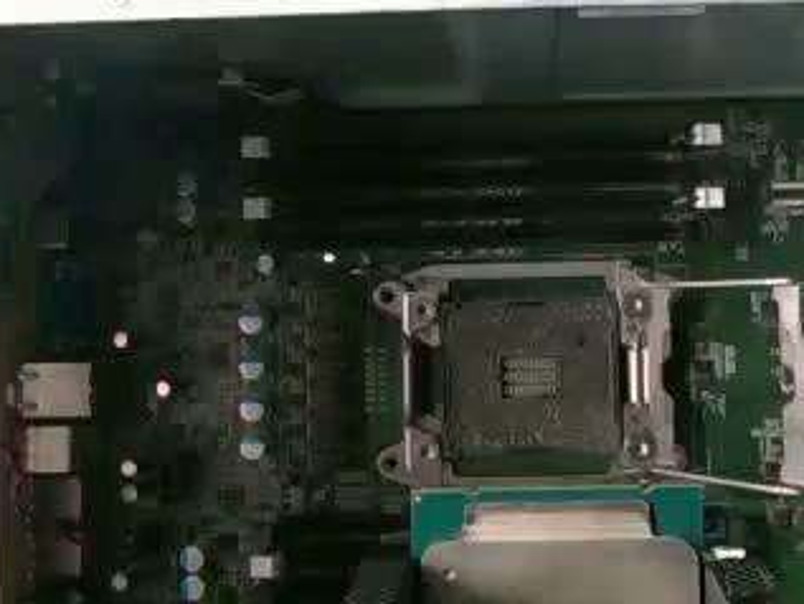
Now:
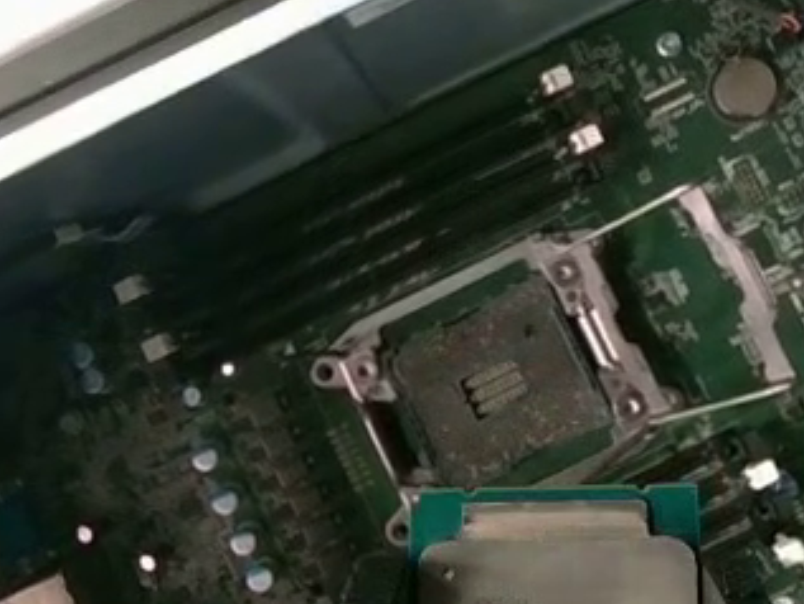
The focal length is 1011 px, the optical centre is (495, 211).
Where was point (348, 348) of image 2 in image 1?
[417, 285]
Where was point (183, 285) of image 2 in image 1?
[300, 164]
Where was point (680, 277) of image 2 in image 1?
[733, 356]
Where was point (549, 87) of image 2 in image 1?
[697, 138]
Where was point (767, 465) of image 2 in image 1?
[737, 554]
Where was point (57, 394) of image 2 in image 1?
[148, 208]
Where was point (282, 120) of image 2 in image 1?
[461, 63]
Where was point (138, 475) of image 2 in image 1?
[185, 310]
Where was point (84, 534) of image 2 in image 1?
[120, 339]
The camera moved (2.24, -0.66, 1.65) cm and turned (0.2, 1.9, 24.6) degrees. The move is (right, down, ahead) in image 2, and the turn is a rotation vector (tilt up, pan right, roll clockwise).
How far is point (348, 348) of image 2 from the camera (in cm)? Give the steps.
In image 1: (417, 285)
Lens distortion: small
Without the rotation = (417, 285) rotated by (-0.2, -1.9, -24.6) degrees = (423, 322)
Shift in x = 423 − 348 = 75 px
Pixels from centre = 423 − 495 = -72 px
Depth = (focal length × move right − pixels from centre × move ahead) / shift = (1011 × 2.24 − (-72) × 1.65) / 75 = (2264.64 − (-118.8)) / 75 = 2383.44 / 75 = 31.8 cm
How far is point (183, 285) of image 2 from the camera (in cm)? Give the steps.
In image 1: (300, 164)
Lens distortion: small
Without the rotation = (300, 164) rotated by (-0.2, -1.9, -24.6) degrees = (265, 260)
Shift in x = 265 − 183 = 82 px
Pixels from centre = 265 − 495 = -230 px
Depth = (focal length × move right − pixels from centre × move ahead) / shift = (1011 × 2.24 − (-230) × 1.65) / 82 = (2264.64 − (-379.5)) / 82 = 2644.14 / 82 = 32.2 cm
